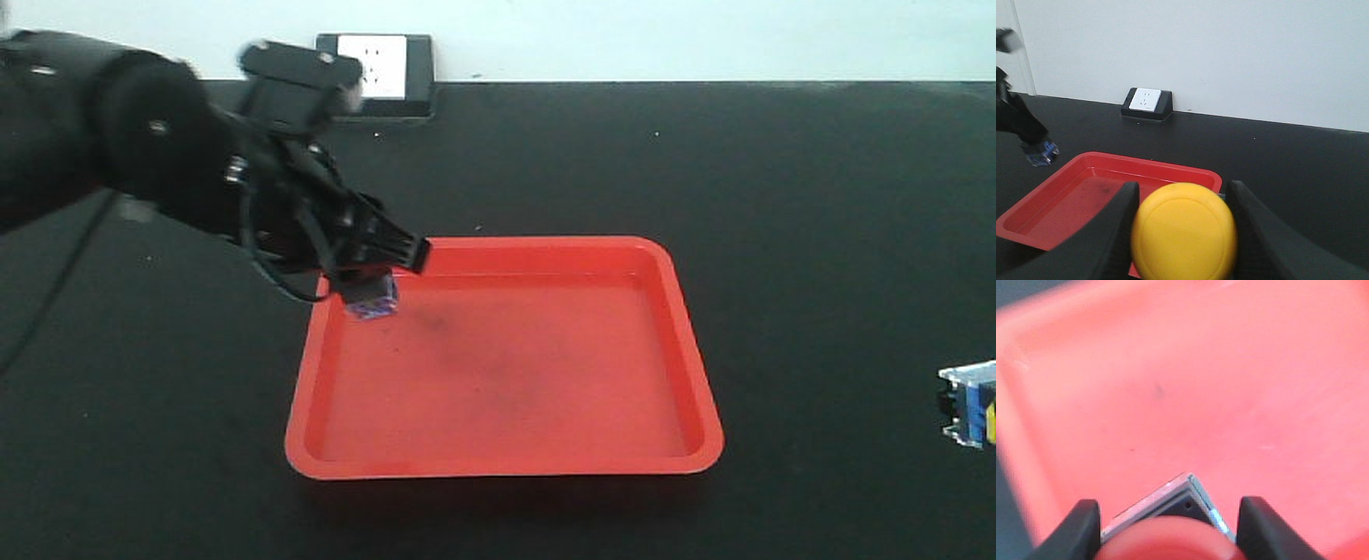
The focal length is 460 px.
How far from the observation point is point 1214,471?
1.008ft

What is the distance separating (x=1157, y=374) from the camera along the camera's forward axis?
0.323 m

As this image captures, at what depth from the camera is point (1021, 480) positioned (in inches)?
10.68

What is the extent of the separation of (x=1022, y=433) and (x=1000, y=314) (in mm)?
78

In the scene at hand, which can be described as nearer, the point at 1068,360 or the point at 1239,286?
the point at 1068,360

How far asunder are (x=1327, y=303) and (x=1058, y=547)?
315 millimetres

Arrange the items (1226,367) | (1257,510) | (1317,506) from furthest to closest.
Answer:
(1226,367) > (1317,506) > (1257,510)

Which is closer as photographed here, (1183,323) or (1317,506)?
(1317,506)

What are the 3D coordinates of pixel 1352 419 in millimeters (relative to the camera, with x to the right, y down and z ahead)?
(119, 0, 326)

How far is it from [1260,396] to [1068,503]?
14.9cm

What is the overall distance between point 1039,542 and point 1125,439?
0.085m

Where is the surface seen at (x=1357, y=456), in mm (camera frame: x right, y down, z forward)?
(119, 25, 319)

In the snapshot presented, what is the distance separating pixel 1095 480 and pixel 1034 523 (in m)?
0.051

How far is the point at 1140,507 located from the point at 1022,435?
17.6 cm

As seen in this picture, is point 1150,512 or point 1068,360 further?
point 1068,360

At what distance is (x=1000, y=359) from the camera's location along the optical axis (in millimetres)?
312

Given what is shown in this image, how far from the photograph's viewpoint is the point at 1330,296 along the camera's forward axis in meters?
0.353

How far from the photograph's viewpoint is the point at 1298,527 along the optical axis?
303mm

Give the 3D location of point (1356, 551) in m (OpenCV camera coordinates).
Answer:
(0.108, 0.081, 0.291)

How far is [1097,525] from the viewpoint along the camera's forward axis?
10.6 cm

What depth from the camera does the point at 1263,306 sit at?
1.132 ft

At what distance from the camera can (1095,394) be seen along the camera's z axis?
1.036ft

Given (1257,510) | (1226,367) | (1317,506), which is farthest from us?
(1226,367)
